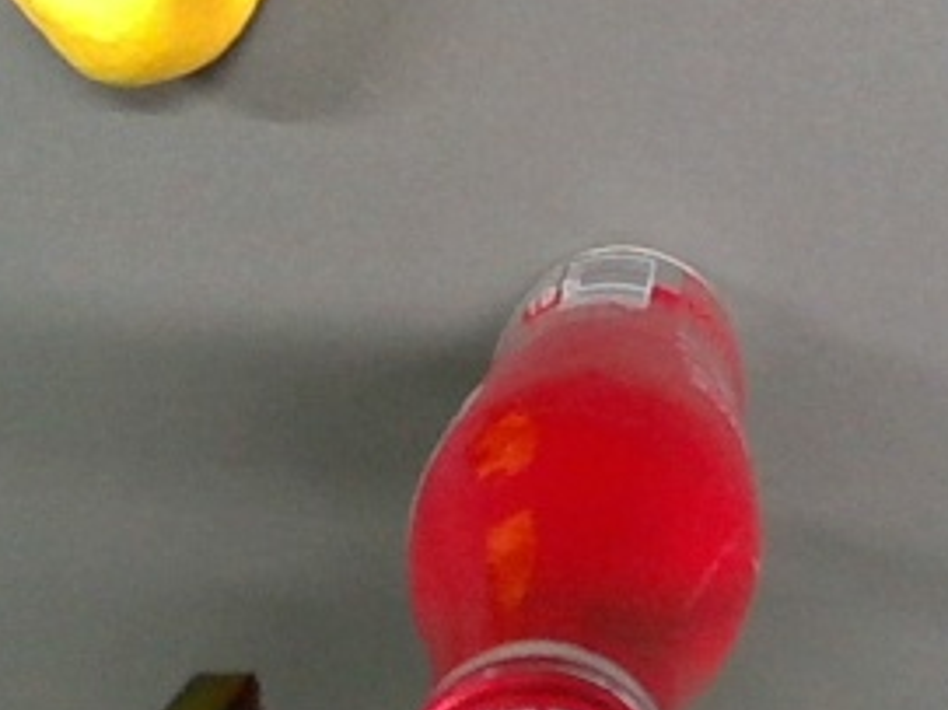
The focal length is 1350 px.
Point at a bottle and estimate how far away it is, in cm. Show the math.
Pixel: (585, 519)
Endpoints: (414, 607), (734, 638)
Size in the image = √((734 − 414)² + (638 − 607)²) = 321 px
Actual size ≈ 4.0 cm
Distance from the camera = focal length × actual size / size in the image = 1350 × 4.0 / 321 = 16.8 cm
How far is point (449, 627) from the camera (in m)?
0.158
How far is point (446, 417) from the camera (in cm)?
29.9
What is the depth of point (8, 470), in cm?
30.0
